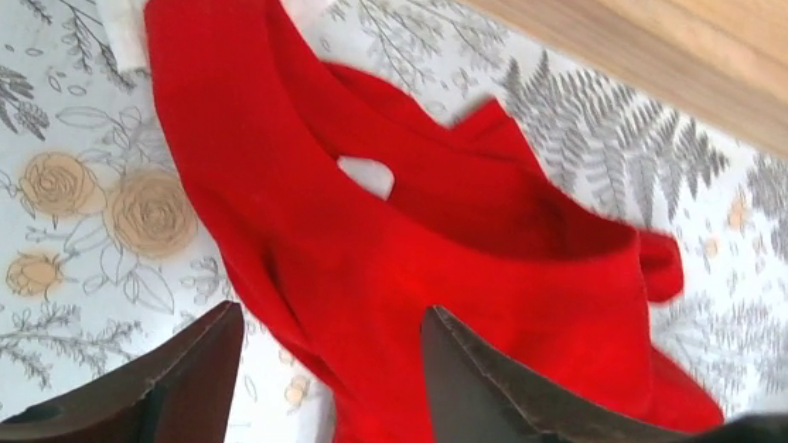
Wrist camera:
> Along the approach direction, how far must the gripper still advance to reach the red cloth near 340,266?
5.2 centimetres
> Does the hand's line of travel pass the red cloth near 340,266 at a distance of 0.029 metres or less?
no
